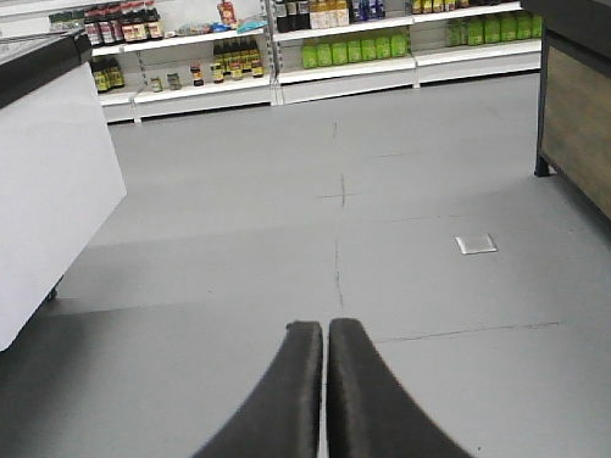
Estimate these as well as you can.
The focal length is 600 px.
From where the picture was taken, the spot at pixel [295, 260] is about 209 cm away.
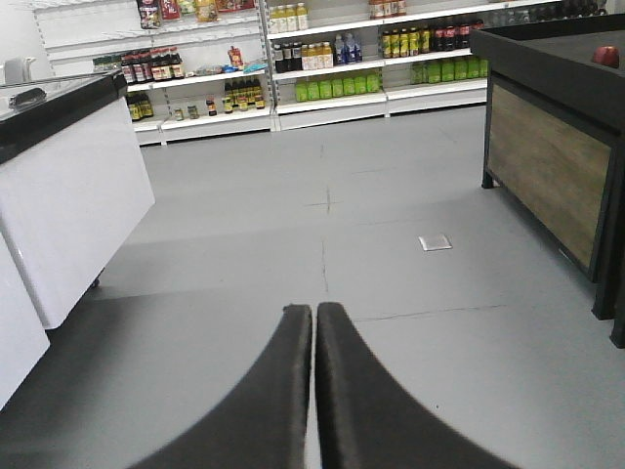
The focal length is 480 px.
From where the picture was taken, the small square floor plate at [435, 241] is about 203 cm away.
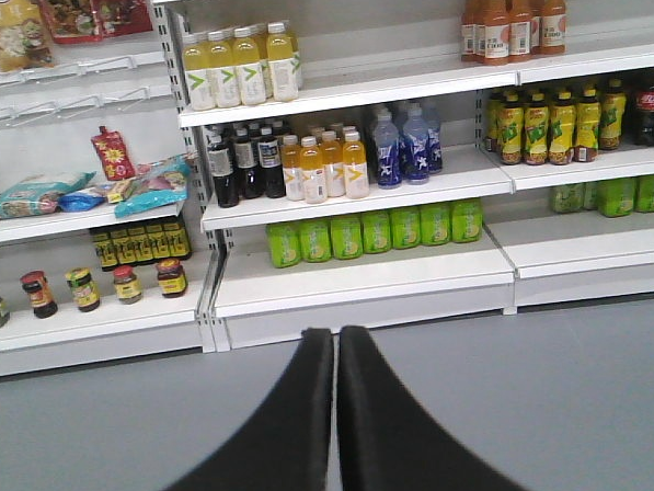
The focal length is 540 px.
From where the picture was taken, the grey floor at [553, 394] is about 137 cm away.
